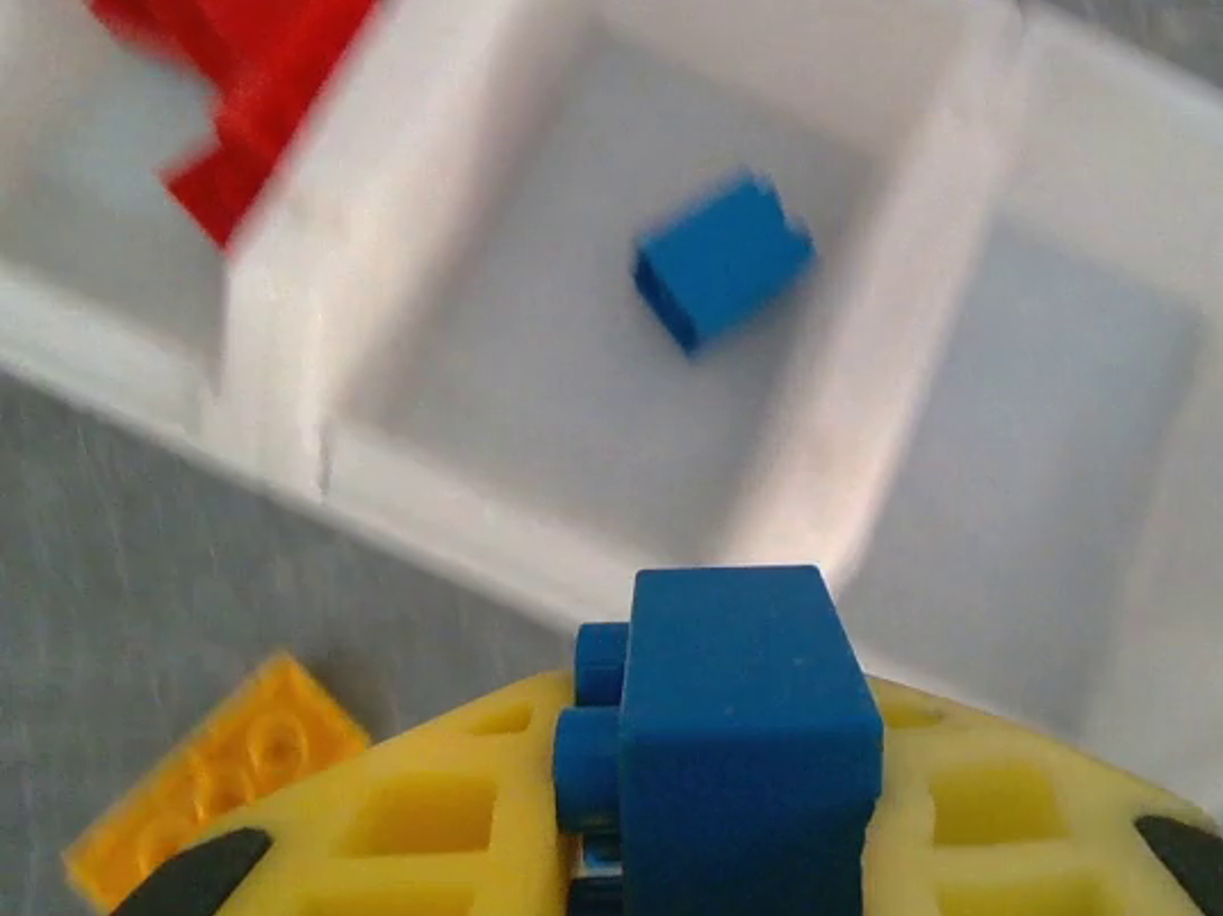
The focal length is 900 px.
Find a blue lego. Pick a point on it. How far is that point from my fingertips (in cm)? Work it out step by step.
Where the fingertips would meet: at (728, 721), depth: about 9.4 cm
Blue lego: at (741, 725), depth: about 6.5 cm
Ahead = object depth - fingertip depth = 6.5 - 9.4 = -2.9 cm
Right of the fingertips: about 0.1 cm
Down from the fingertips: about -1.0 cm
Straight-line distance = sqrt(ahead^2 + right^2 + down^2) = sqrt((-2.9)^2 + 0.1^2 + (-1.0)^2) = 3.1 cm
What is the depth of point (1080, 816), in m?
0.06
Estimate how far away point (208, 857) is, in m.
0.06
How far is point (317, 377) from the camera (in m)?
0.20
